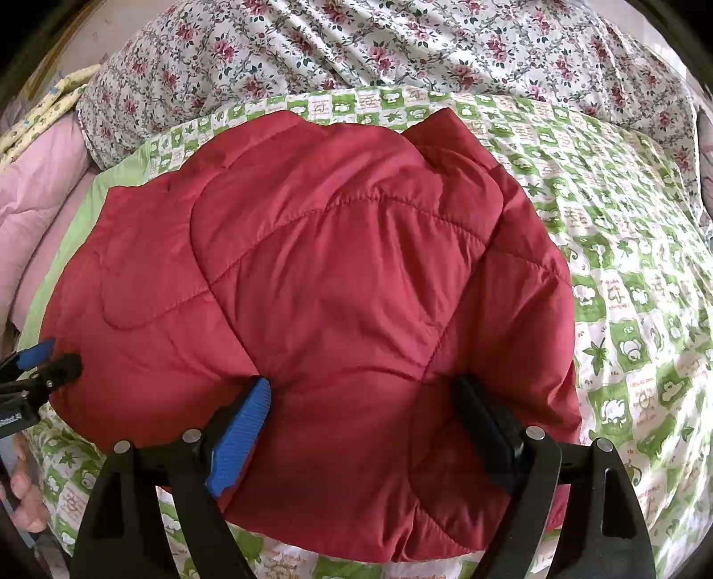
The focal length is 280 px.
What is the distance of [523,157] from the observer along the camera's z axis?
0.27 m

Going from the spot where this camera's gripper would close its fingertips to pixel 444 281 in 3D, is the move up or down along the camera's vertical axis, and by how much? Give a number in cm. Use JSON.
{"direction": "up", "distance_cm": 4.7}

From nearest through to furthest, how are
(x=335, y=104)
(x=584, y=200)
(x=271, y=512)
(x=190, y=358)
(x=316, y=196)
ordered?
(x=271, y=512) → (x=190, y=358) → (x=316, y=196) → (x=584, y=200) → (x=335, y=104)

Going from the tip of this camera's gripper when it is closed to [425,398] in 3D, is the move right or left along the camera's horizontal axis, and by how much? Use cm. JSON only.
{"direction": "right", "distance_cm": 2.4}

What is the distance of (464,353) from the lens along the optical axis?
0.364 feet

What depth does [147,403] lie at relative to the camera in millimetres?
99

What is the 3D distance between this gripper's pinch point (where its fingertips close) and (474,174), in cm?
12.9

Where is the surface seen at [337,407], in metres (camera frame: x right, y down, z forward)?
(-0.010, 0.040, 0.102)

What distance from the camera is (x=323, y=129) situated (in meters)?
0.18

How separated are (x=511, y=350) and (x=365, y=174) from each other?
0.12m

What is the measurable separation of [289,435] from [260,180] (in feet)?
0.45

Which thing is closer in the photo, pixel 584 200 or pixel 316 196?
pixel 316 196

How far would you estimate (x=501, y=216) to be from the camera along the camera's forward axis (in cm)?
12.9

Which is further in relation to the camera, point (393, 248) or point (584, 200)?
point (584, 200)

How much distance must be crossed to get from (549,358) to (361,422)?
7.8 cm

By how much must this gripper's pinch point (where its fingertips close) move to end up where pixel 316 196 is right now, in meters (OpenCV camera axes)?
(-0.025, -0.093, 0.005)

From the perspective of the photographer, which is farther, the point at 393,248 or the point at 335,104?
the point at 335,104

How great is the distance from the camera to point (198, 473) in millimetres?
53

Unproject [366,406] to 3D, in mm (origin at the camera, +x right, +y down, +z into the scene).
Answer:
(2, 40, 102)

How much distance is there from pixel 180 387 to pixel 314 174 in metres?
0.13

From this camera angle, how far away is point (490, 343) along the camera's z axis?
0.350ft

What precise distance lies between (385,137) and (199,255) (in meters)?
0.14

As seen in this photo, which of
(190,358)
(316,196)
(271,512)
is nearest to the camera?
(271,512)

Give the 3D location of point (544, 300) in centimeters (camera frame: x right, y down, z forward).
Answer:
(7.9, -0.2, 9.9)

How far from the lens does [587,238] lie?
0.19 metres

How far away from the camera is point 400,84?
0.36 metres

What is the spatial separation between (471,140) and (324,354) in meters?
0.18
